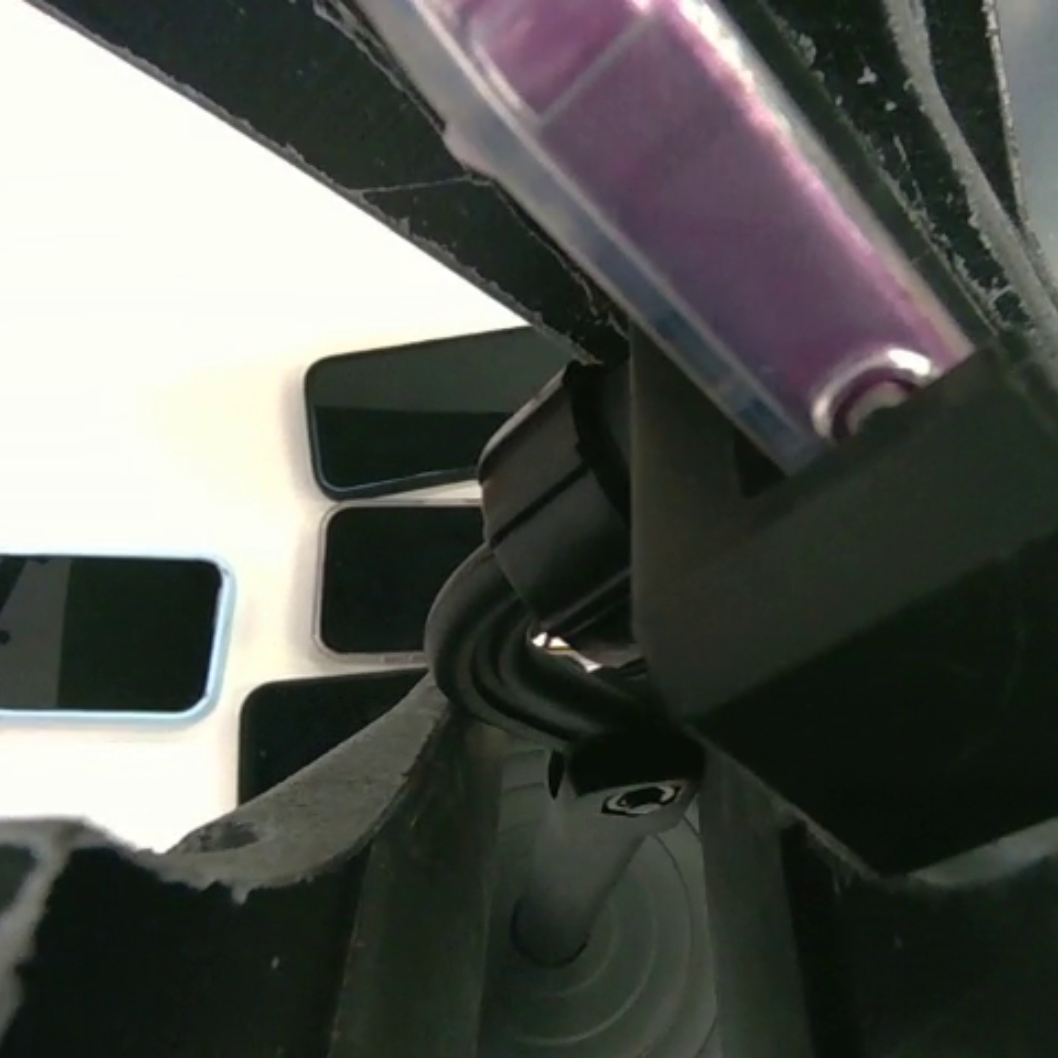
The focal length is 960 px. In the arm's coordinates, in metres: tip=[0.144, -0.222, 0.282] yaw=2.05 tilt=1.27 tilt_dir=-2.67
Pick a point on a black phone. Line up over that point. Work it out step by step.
Black phone: at (397, 545)
Where the gripper would land: (597, 650)
Offset right in the picture ≈ -0.091 m
Offset up in the picture ≈ 0.119 m
Picture right, in the arm's axes = (cos(yaw), sin(yaw)) = (cos(2.05), sin(2.05)) = (-0.461, 0.887)
Picture up, in the arm's axes = (-sin(yaw), cos(yaw)) = (-0.887, -0.461)
Move = offset right × picture right + offset up × picture up = -0.091 × (-0.461, 0.887) + 0.119 × (-0.887, -0.461) = (-0.064, -0.136) m
Goal = tip + move = (0.144, -0.222) + (-0.064, -0.136) = (0.080, -0.358) m
Distance to move = √((-0.064)² + (-0.136)²) = 0.150 m
Lined up before the move (within 0.02 m)? 0.150 ≥ 0.02, so no
